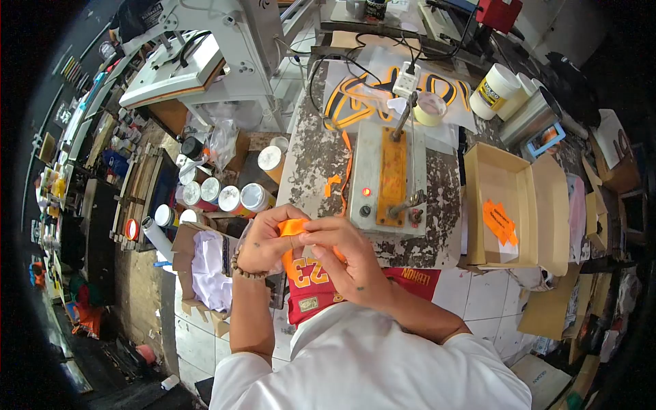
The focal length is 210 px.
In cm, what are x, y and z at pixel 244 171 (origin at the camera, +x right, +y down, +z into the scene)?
(-44.2, -15.9, 90.1)

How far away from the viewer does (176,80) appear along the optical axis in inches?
17.26

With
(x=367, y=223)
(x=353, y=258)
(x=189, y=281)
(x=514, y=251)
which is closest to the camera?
(x=353, y=258)

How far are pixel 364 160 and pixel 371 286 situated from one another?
0.18 meters

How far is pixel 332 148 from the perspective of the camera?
0.45m

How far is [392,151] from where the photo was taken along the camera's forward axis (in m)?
0.31

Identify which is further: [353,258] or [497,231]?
[497,231]

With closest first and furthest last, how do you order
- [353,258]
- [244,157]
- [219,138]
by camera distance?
[353,258] → [219,138] → [244,157]

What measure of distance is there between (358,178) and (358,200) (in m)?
0.04

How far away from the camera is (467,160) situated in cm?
43.4

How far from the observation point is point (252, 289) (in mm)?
311

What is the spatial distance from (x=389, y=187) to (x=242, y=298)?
29.9 centimetres

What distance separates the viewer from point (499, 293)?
1.07 m

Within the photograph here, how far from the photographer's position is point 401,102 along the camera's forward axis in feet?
1.54

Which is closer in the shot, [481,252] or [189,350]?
[481,252]

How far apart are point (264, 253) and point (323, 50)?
2.091ft

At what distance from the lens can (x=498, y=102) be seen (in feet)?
1.28

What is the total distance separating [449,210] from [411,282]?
0.26 m

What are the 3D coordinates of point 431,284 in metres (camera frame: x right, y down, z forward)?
(0.287, 0.245, 0.577)

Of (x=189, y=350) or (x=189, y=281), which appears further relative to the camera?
(x=189, y=350)

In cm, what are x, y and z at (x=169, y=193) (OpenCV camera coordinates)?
(-83.1, -6.2, 77.9)

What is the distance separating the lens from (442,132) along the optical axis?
1.542ft

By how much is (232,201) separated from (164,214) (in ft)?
1.18
